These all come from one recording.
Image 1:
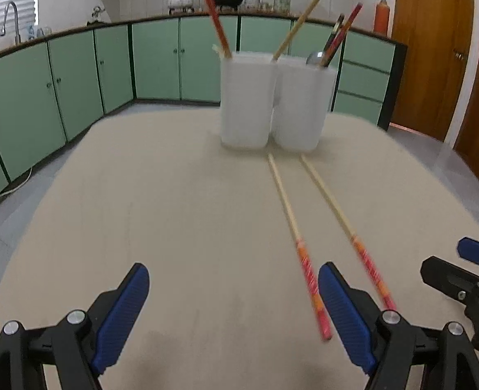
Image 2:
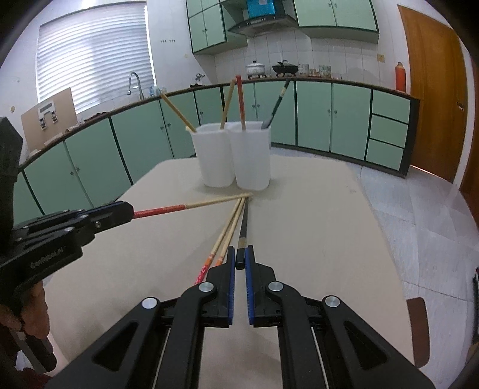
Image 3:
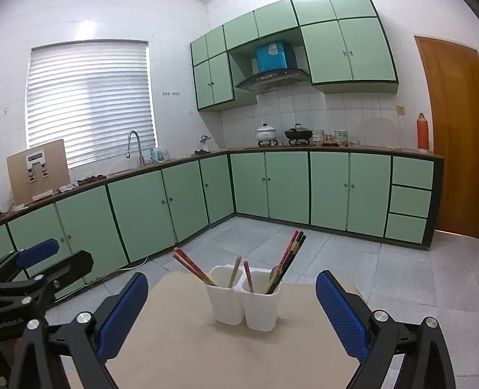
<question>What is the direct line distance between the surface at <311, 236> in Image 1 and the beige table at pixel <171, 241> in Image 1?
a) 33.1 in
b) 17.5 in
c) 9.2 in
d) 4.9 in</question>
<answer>d</answer>
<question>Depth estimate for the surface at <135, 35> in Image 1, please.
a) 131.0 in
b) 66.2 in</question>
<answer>b</answer>
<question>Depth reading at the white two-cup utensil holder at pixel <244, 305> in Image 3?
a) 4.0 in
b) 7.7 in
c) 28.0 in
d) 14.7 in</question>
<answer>d</answer>
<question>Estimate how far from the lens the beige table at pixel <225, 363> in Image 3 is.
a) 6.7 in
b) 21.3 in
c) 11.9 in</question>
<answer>c</answer>
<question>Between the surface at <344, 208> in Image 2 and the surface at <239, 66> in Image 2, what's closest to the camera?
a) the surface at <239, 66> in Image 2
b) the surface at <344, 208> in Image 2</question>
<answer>b</answer>
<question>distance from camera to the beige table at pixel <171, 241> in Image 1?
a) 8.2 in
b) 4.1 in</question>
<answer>a</answer>
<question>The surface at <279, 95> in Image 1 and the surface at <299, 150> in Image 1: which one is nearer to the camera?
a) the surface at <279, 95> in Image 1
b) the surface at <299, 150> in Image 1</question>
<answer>a</answer>
